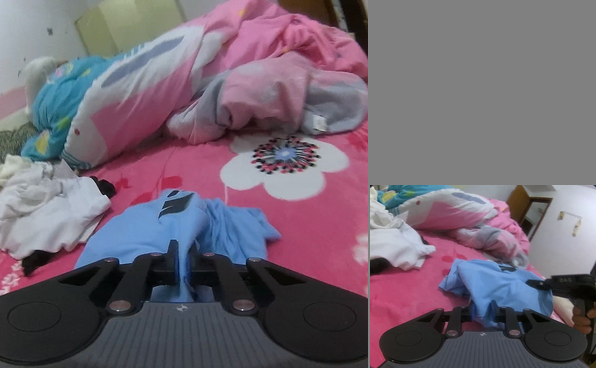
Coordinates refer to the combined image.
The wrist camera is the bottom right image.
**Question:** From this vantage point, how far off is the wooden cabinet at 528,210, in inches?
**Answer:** 88.6

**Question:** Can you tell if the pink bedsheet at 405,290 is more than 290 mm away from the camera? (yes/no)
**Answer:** no

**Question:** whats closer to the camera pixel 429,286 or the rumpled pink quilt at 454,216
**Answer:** pixel 429,286

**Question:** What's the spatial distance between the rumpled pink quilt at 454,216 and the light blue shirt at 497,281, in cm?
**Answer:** 41.2

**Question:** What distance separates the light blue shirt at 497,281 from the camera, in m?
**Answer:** 0.158

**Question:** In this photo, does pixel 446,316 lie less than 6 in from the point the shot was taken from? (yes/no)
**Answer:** yes

